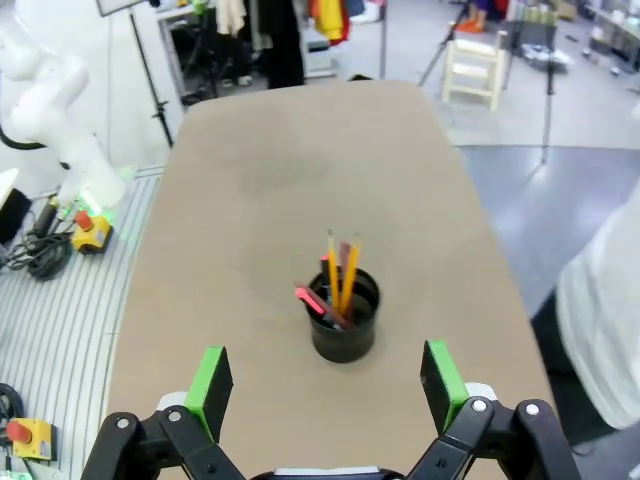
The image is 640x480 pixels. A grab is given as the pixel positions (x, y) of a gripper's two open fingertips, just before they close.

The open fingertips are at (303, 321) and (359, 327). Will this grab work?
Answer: No

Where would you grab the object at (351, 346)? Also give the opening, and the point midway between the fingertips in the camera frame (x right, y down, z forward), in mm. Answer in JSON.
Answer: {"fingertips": [[312, 254], [366, 259]], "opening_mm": 61, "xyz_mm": [22, 9, 408]}

